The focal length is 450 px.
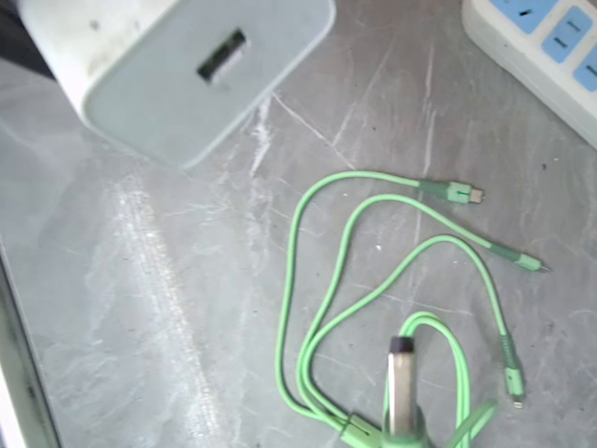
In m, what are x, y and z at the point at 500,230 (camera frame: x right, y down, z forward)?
(0.122, 0.004, 0.252)

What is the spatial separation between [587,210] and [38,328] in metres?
0.329

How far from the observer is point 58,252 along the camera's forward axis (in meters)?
0.302

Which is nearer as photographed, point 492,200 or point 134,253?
point 492,200

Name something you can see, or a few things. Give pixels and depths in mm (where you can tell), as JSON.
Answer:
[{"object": "USB port", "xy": [223, 54], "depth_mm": 102}, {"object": "USB-A plug", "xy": [401, 386], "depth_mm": 71}, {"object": "green cable", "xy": [309, 336]}]

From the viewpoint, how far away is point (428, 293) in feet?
0.838

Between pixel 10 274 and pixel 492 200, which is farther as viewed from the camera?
pixel 10 274

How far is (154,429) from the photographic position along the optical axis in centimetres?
27.7

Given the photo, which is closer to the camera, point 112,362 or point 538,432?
point 538,432

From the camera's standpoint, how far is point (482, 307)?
24.8cm

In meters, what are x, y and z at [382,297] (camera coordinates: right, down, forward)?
(0.051, 0.040, 0.261)

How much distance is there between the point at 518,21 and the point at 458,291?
151mm

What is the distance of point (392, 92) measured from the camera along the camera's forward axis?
0.275m

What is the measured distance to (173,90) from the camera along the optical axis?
0.102 m

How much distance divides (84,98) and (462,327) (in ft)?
0.719

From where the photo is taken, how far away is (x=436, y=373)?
24.9 cm

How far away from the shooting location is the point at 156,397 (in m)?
0.280

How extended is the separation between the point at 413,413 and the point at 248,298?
211mm
